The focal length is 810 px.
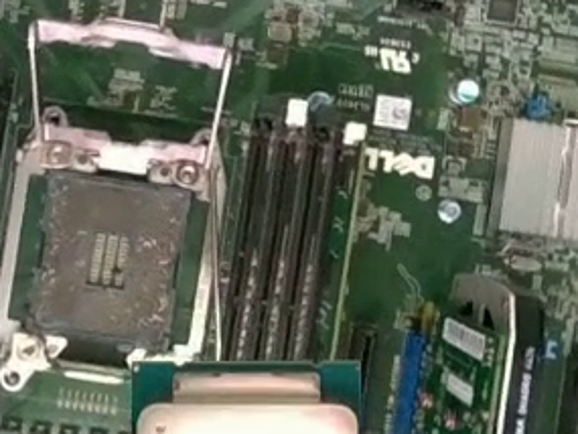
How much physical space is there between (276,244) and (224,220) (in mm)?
21

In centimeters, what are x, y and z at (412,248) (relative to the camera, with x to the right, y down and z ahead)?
(4.5, 1.1, 30.4)

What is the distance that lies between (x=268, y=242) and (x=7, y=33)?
0.121 m

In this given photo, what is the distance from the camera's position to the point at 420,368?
0.293m

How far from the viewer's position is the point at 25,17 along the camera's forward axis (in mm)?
278

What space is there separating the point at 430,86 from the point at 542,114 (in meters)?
0.042

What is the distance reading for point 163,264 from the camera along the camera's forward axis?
28.8 cm

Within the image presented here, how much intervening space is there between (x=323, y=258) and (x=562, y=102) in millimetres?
107

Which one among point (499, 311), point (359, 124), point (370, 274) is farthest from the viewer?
point (370, 274)

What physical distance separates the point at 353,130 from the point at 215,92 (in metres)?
0.052

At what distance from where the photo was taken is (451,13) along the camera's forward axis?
11.85 inches

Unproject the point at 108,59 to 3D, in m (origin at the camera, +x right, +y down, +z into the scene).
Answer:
(-0.065, -0.057, 0.283)

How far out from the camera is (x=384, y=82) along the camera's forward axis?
0.981 ft

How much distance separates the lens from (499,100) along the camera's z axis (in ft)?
1.002

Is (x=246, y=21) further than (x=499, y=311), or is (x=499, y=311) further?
(x=246, y=21)

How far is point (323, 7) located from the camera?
11.58 inches

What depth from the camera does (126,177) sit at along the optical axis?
28.7 cm

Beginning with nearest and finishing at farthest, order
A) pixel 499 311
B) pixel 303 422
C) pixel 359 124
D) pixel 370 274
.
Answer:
pixel 303 422, pixel 499 311, pixel 359 124, pixel 370 274

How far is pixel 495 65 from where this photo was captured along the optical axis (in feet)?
0.999

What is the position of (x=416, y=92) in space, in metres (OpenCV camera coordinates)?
(0.047, -0.046, 0.301)

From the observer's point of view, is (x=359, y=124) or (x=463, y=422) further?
(x=359, y=124)

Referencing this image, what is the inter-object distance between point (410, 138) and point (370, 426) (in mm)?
106

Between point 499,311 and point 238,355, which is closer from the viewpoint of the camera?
point 499,311
